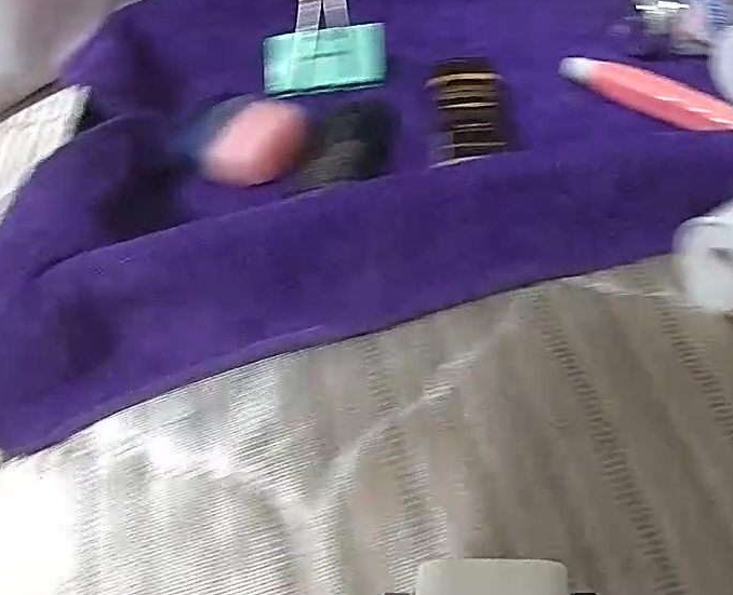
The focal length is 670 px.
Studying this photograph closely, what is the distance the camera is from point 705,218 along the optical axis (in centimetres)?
15.6

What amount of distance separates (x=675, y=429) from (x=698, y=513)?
23 millimetres

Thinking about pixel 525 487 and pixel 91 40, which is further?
pixel 91 40

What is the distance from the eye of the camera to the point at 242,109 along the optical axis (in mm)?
219

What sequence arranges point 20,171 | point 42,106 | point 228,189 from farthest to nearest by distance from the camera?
point 42,106, point 20,171, point 228,189

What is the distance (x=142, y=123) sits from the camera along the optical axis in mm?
218

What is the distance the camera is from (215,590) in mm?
132

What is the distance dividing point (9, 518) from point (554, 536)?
0.139m

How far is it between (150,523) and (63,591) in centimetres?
2.8

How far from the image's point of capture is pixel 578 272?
0.581 ft

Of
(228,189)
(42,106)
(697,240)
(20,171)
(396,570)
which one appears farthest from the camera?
(42,106)

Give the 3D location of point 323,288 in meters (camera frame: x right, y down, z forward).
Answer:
(-0.011, -0.002, 0.165)

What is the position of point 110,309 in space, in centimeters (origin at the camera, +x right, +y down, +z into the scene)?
(-6.3, 0.0, 15.7)

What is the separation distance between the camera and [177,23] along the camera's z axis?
29.3cm

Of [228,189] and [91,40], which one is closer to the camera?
[228,189]

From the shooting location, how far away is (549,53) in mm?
267

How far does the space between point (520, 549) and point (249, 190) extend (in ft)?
0.473

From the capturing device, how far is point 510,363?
16.2 cm

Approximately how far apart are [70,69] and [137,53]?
30 mm

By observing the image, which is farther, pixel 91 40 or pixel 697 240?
pixel 91 40

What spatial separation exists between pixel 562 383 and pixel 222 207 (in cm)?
12.3

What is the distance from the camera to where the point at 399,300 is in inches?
6.70

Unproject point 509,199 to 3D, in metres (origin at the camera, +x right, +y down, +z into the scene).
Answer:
(0.034, -0.025, 0.159)
